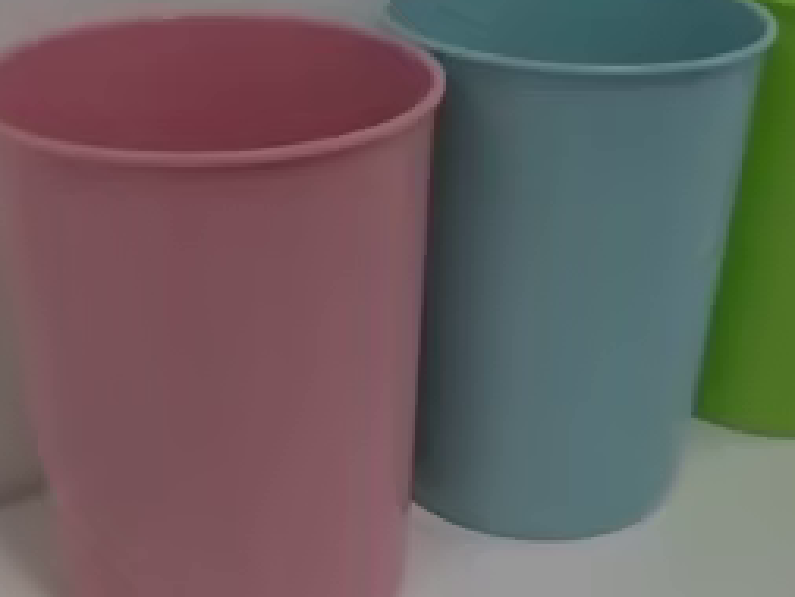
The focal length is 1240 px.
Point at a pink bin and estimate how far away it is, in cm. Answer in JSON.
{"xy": [212, 344], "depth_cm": 40.6}
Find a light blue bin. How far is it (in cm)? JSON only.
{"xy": [579, 243], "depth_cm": 48.8}
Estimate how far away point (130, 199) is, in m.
0.375
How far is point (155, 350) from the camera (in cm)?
40.7
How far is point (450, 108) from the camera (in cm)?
47.2
